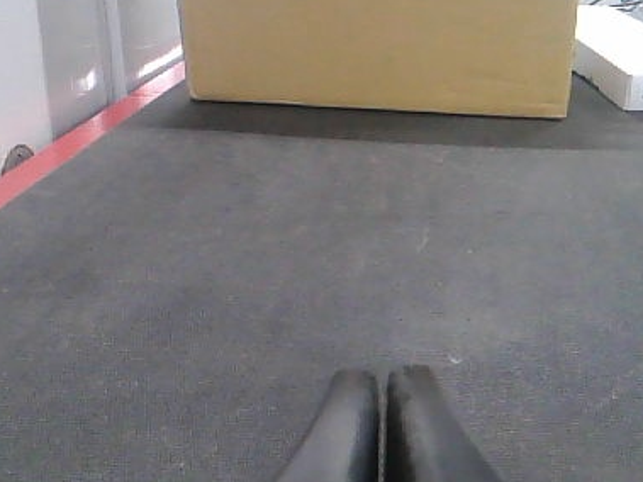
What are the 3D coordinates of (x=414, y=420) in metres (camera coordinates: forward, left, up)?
(0.103, -0.011, -0.022)

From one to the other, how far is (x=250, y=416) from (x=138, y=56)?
85.5cm

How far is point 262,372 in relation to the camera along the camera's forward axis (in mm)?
470

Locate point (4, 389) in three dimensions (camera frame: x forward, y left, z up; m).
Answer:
(0.463, 0.168, -0.079)

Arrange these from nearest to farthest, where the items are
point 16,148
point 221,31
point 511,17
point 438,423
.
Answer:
point 438,423, point 16,148, point 511,17, point 221,31

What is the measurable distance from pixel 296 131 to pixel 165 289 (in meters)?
0.388

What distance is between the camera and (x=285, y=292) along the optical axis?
559 millimetres

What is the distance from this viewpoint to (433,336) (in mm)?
501

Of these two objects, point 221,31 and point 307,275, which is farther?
point 221,31

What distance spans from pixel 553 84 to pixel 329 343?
1.851 feet

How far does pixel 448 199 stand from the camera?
71.7 cm

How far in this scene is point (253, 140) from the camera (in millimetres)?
890

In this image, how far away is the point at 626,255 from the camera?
1.984 feet

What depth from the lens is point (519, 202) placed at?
70.6cm

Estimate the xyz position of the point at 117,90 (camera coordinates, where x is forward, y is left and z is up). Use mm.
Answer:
(1117, 266, 198)

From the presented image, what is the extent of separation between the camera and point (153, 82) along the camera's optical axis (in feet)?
3.863

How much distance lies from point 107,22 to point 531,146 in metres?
0.567

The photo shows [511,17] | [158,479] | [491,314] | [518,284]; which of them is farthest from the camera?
[511,17]

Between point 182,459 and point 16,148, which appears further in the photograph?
point 16,148

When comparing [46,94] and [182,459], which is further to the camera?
[46,94]

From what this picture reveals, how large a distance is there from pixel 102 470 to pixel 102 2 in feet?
2.625

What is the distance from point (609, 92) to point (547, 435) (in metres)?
0.735

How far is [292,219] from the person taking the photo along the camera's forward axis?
0.679 metres
